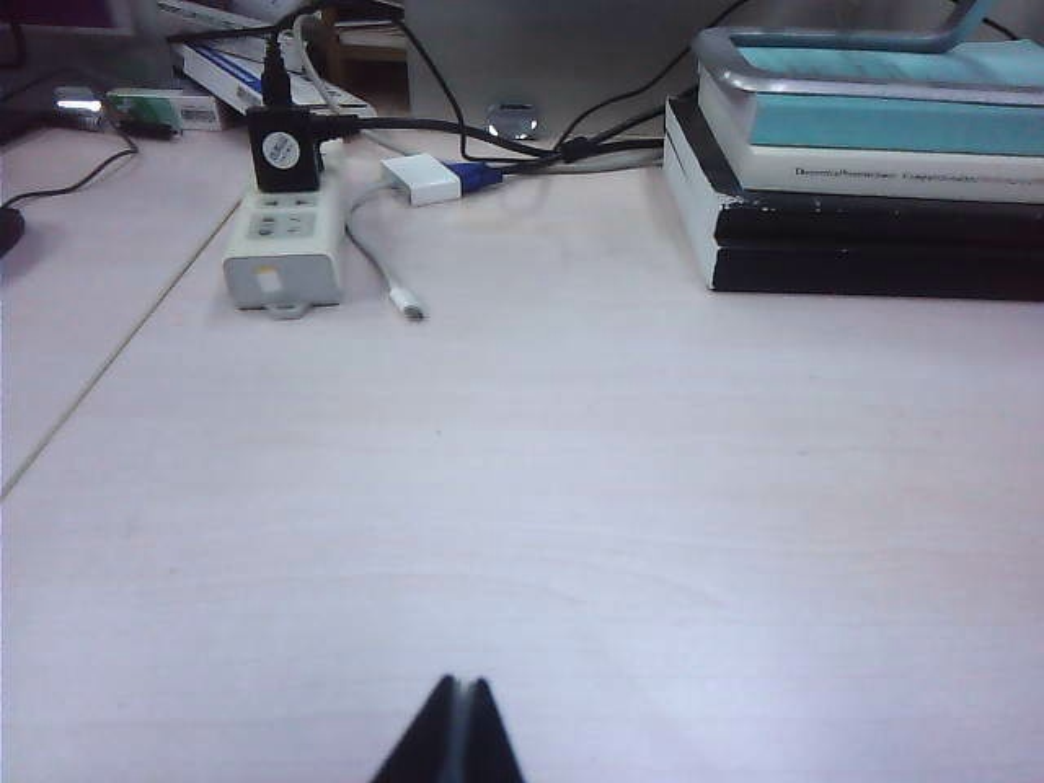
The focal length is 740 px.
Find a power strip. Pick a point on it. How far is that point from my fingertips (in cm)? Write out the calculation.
Where the fingertips would meet: at (463, 690), depth ≈ 9.5 cm
Power strip: at (281, 256), depth ≈ 38.6 cm
Ahead = object depth − fingertip depth = 38.6 − 9.5 = 29.1 cm
Right of the fingertips ≈ -12.3 cm
Down from the fingertips ≈ -10.9 cm
Total distance = √(ahead² + right² + down²) = √(29.1² + (-12.3)² + (-10.9)²) = 33.4 cm
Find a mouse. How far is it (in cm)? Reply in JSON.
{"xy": [12, 224], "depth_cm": 45.8}
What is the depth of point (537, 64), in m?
0.634
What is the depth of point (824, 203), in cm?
43.2
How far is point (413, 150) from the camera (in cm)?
61.6
